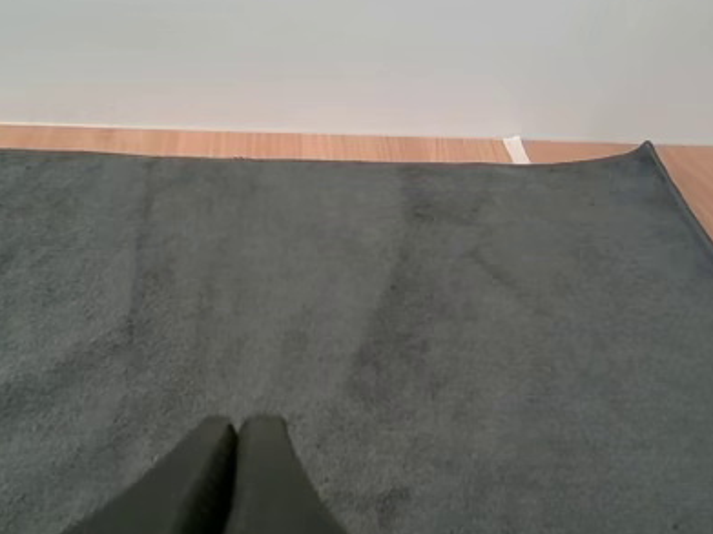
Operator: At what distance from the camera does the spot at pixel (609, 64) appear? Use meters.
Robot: Estimated at 0.460 meters.
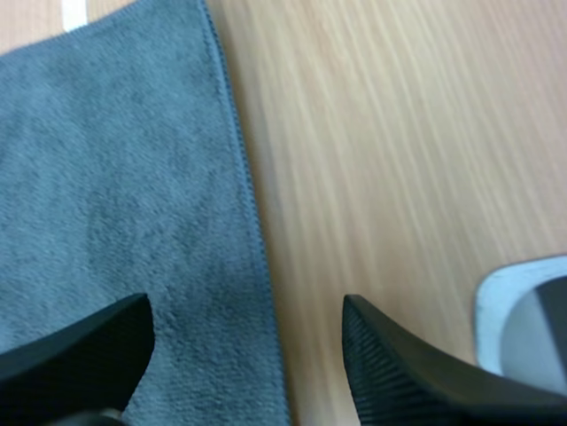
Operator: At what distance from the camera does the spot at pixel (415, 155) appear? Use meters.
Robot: Estimated at 0.122 meters.
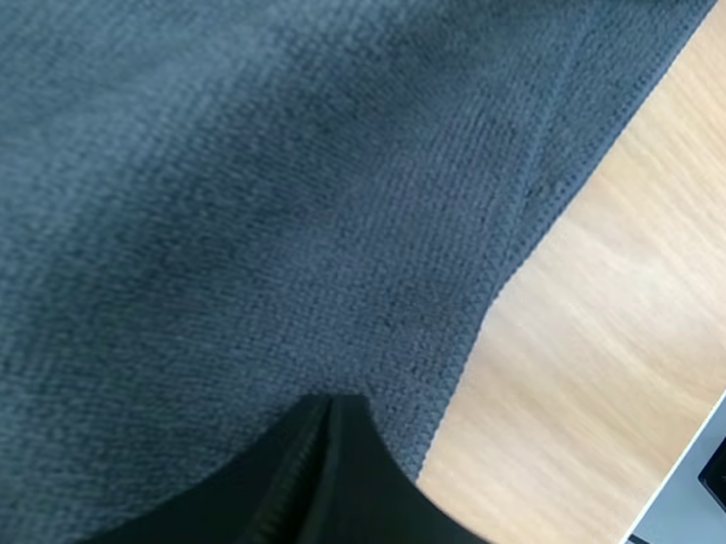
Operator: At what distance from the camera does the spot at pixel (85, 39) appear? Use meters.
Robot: Estimated at 0.115 meters.
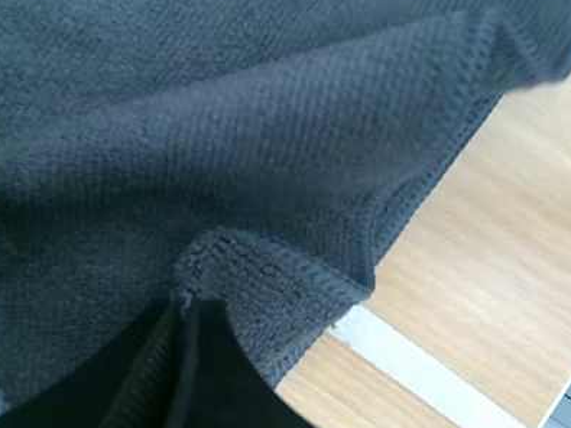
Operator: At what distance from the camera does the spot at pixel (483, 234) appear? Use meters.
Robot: Estimated at 0.173 meters.
